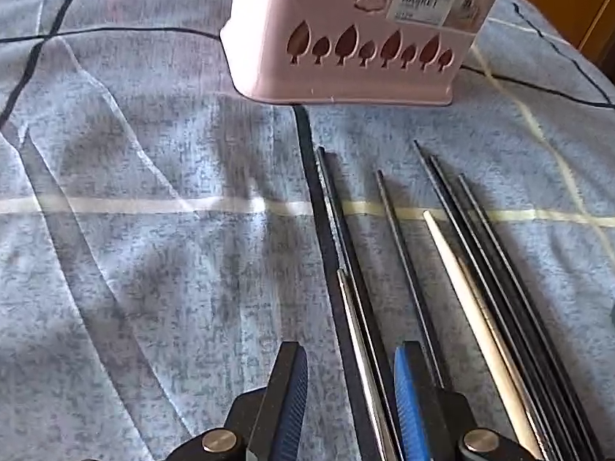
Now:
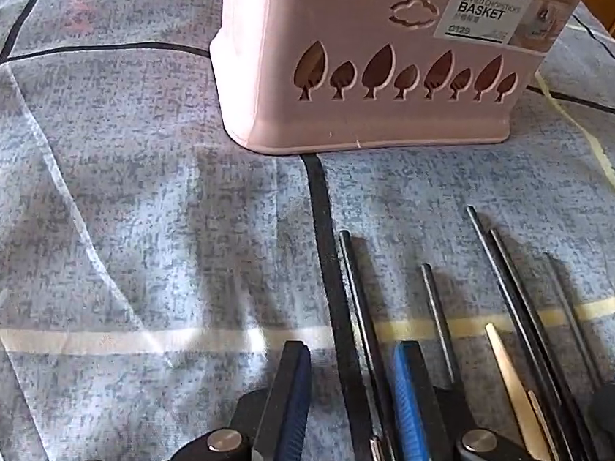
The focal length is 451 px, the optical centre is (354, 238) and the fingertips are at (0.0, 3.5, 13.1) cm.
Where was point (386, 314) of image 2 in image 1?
[350, 197]
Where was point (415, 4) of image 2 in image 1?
out of view
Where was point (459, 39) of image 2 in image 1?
[405, 22]
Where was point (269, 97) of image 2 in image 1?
[269, 60]
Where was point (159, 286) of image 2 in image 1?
[191, 173]
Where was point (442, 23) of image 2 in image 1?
[391, 9]
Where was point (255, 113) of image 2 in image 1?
[258, 72]
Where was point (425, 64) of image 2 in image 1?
[381, 40]
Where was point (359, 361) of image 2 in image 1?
[331, 227]
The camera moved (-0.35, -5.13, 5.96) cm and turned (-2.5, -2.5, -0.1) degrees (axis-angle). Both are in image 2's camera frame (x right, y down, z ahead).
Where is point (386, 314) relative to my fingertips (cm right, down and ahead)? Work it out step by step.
In image 1: (350, 197)
Lens distortion: small
Without the rotation = (350, 197) rotated by (2.5, 2.5, 0.1) degrees = (370, 177)
Parallax in y = 177 - 314 = -137 px
Pixels from centre = 177 - 238 = -61 px
Depth = (focal length * move down - pixels from centre * move ahead) / parallax = (451 * (-5.13) - (-61) * 5.96) / (-137) = (-2313.63 - (-363.56)) / (-137) = -1950.07 / (-137) = 14.2 cm
Right of the camera = (x - centre x) * depth / focal length = (386 - 354) * 14.2 / 451 = 1.0 cm
Down from the camera = (y - centre y) * depth / focal length = (314 - 238) * 14.2 / 451 = 2.4 cm
Offset = (right, down, depth) - fingertips = (1.0, 2.4, 14.2) - (0.0, 3.5, 13.1) = (1.0, -1.1, 1.1) cm
Between the fingers? maybe
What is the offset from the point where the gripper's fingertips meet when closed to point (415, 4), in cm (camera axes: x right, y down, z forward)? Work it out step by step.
In image 1: out of view, so can't triangulate
Depth by eye ~ 14.2 cm
Right of the camera ~ 2.1 cm
Down from the camera ~ -8.2 cm
Offset = (right, down, depth) - fingertips = (2.1, -8.2, 14.2) - (0.0, 3.5, 13.1) = (2.1, -11.7, 1.1) cm
Between the fingers? no
